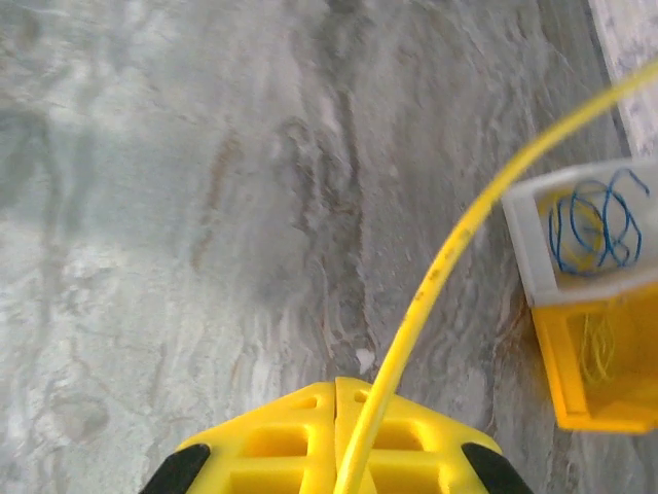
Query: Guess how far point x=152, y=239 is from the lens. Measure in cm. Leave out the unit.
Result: 31.2
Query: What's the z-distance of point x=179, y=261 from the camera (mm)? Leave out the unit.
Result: 316
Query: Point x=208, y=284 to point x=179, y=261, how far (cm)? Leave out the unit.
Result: 2.9
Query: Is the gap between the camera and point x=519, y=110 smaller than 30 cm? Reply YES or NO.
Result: NO
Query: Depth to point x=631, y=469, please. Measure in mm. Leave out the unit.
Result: 443
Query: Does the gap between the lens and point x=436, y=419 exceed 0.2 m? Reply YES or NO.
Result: NO
